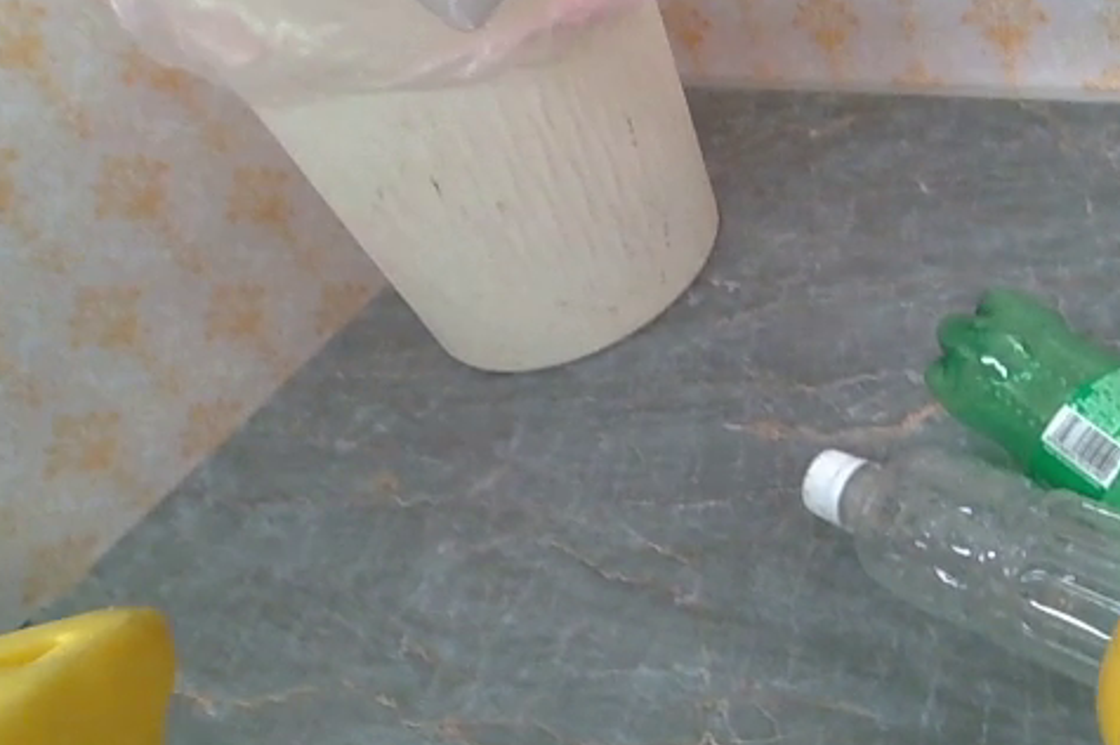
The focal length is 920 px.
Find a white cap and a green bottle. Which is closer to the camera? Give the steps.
White cap: pixel (828, 472), depth ≈ 39.4 cm
Green bottle: pixel (1081, 418), depth ≈ 35.2 cm
Compare the depths: 35.2 < 39.4
Closer to the camera: green bottle
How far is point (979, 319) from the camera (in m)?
0.40
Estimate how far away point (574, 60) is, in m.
0.47
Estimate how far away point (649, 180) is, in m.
0.54
